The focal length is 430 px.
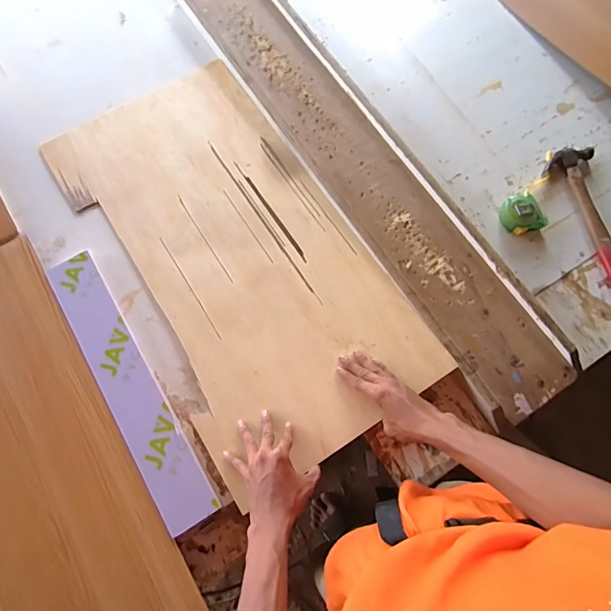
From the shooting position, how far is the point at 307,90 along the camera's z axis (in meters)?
0.903

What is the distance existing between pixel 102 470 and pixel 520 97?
3.545 feet

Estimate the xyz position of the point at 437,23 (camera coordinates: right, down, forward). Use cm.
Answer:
(30.6, -65.3, 100.4)

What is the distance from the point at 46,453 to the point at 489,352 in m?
0.731

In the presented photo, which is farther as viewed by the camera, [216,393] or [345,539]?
[216,393]

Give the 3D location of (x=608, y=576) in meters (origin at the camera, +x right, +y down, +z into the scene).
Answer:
(0.199, 0.178, 0.285)

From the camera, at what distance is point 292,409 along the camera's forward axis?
0.698 meters

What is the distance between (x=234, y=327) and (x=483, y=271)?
1.493 ft

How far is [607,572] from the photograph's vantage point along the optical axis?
289 mm

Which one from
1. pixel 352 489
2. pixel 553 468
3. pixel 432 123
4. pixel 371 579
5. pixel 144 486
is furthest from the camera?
pixel 352 489

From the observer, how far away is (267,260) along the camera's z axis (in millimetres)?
784

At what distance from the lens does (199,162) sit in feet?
2.813

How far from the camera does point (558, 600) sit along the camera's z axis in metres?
0.282

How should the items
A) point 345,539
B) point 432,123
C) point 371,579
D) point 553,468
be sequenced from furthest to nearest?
1. point 432,123
2. point 345,539
3. point 553,468
4. point 371,579

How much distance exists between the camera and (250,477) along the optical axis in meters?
0.609

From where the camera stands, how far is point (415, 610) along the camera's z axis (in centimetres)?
33.7

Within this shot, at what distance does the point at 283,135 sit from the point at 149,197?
287mm

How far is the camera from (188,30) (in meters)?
0.972

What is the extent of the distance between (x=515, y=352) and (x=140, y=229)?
0.704 meters

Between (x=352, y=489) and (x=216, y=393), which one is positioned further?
(x=352, y=489)

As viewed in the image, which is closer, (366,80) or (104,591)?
(104,591)

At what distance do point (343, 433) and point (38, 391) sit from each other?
1.623ft

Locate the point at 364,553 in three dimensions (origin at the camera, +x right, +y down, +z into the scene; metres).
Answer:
(0.073, 0.305, 0.534)
